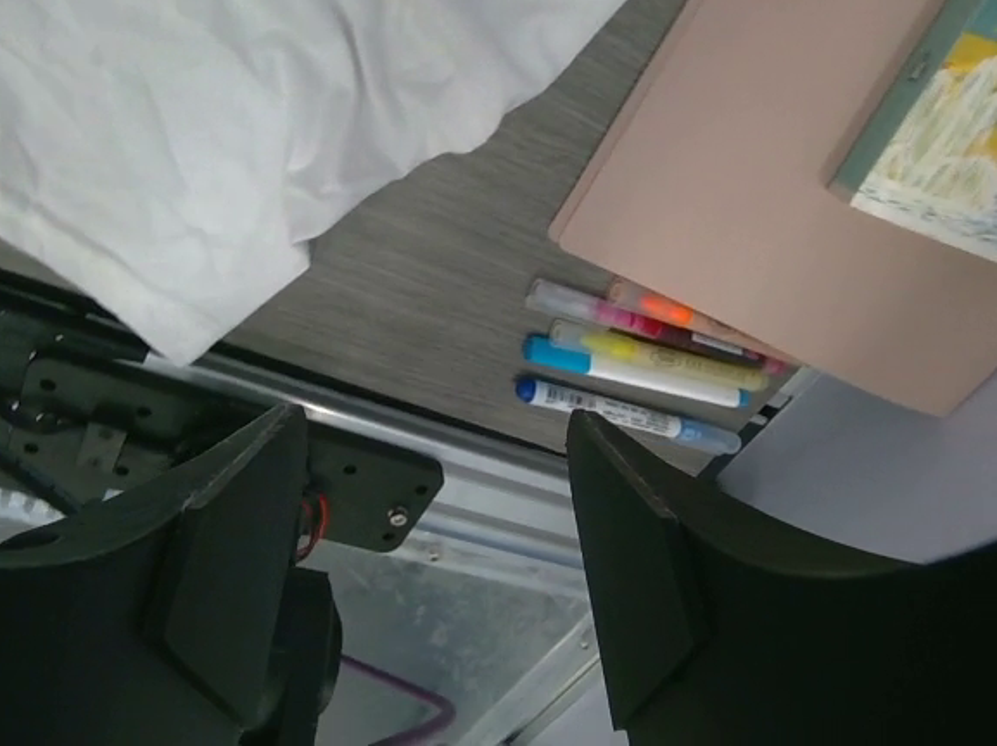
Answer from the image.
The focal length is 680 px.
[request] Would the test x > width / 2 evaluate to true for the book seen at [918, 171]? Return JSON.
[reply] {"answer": "yes"}
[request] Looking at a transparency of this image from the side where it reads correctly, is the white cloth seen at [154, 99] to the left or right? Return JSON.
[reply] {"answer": "left"}
